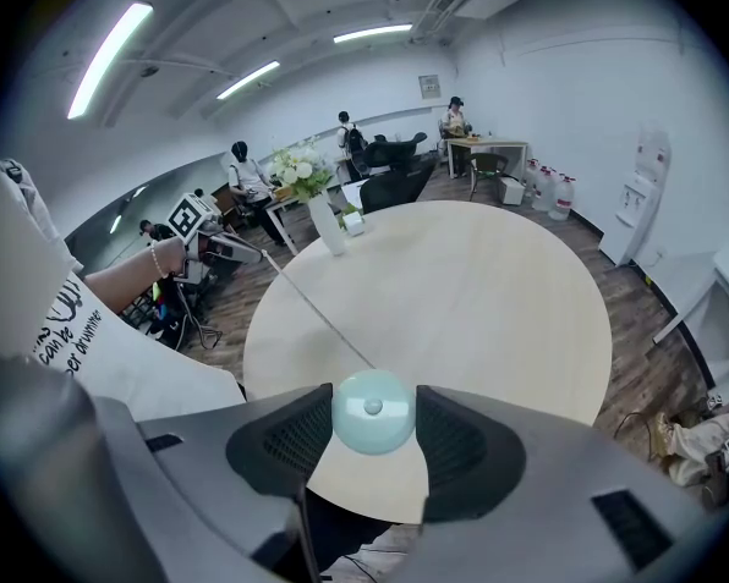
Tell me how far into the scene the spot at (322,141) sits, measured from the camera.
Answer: about 398.4 cm
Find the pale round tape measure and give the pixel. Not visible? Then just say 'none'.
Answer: (372,411)
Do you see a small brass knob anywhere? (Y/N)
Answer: N
